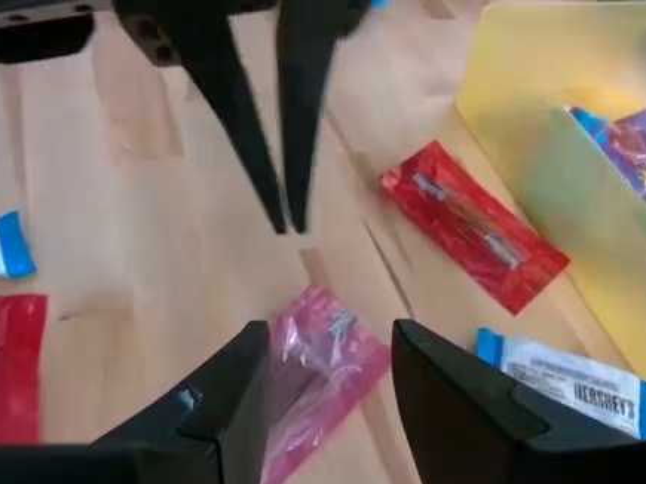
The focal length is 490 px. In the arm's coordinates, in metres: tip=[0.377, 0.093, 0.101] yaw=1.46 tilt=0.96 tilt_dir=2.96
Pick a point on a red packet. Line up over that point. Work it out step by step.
Red packet: at (475, 223)
Where the gripper would land: (296, 460)
Gap right in the picture: about 0.103 m
Gap up in the picture: about 0.131 m
Picture right, in the arm's axes = (cos(yaw), sin(yaw)) = (cos(1.46), sin(1.46)) = (0.111, 0.994)
Picture up, in the arm's axes = (-sin(yaw), cos(yaw)) = (-0.994, 0.111)
Move = gap right * picture right + gap up * picture up = 0.103 * (0.111, 0.994) + 0.131 * (-0.994, 0.111) = (-0.119, 0.117) m
Goal = tip + move = (0.377, 0.093) + (-0.119, 0.117) = (0.258, 0.210) m
Length of the move = sqrt((-0.119)^2 + 0.117^2) = 0.167 m
Lined up already (within 0.02 m)? 0.167 >= 0.02, so no
